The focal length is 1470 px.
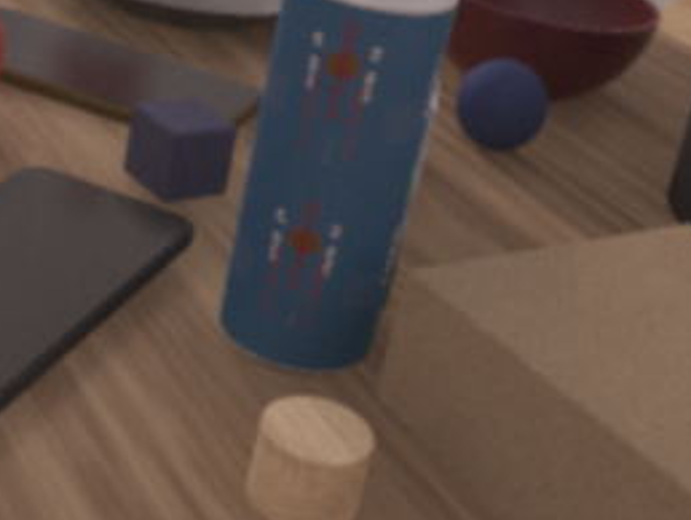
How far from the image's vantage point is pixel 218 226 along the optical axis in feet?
1.87

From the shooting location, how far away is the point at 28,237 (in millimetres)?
514

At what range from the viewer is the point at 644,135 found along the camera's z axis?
763 mm

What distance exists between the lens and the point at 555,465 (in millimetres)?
425

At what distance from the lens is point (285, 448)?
408 millimetres

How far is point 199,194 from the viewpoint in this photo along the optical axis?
58.7cm

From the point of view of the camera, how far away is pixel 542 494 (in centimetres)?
43.1

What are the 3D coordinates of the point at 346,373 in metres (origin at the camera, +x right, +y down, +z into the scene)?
(0.000, 0.038, 0.496)

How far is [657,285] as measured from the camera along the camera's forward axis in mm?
492

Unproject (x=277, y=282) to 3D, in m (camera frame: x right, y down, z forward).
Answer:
(-0.022, 0.007, 0.470)

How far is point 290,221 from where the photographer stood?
18.12 inches
